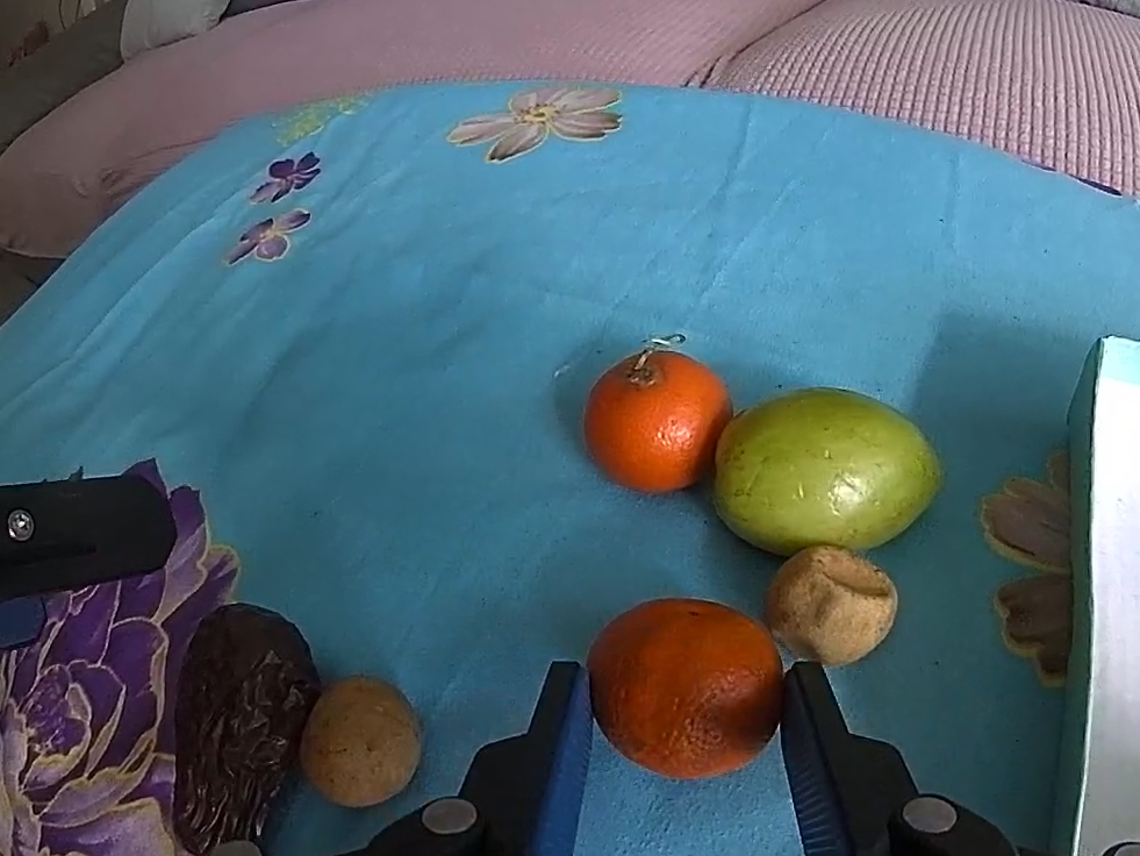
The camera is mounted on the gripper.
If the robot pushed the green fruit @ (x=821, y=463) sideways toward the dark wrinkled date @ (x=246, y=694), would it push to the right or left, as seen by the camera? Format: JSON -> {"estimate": "left"}
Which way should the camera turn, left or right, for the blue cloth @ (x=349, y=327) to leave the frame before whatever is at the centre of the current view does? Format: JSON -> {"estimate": "right"}
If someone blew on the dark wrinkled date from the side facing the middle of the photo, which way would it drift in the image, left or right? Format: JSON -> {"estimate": "left"}
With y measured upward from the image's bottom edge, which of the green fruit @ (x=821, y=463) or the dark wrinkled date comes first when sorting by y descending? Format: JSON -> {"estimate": "the green fruit"}
